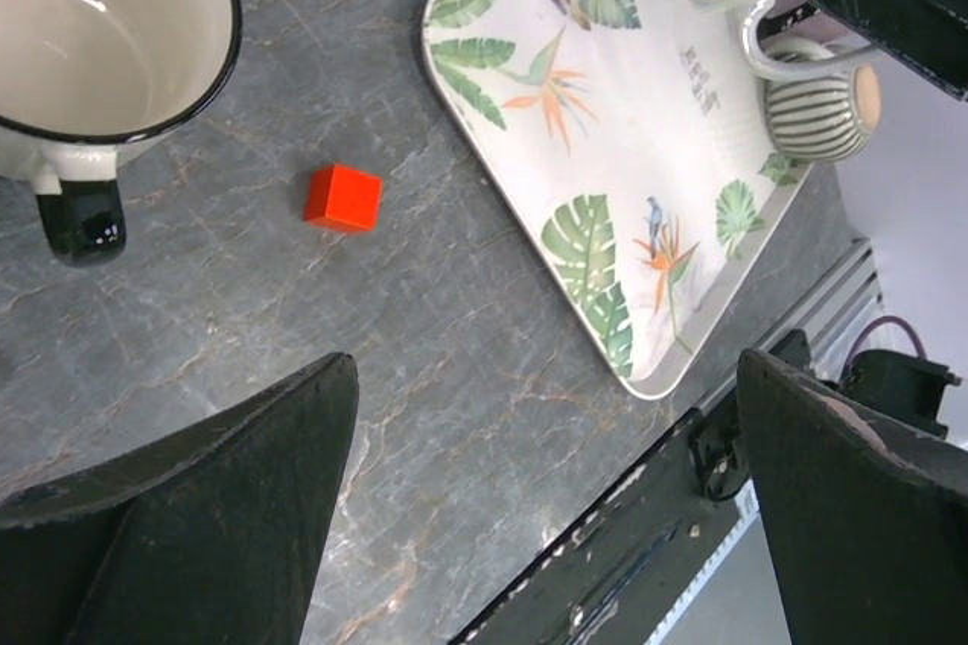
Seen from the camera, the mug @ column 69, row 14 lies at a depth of 9.7 inches.
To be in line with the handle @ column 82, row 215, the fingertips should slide 5.1 inches to the left.
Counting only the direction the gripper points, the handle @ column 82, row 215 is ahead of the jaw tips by 2.0 inches.
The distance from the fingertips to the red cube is 7.3 inches.
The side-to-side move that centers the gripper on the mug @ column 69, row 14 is 7.1 inches to the left.
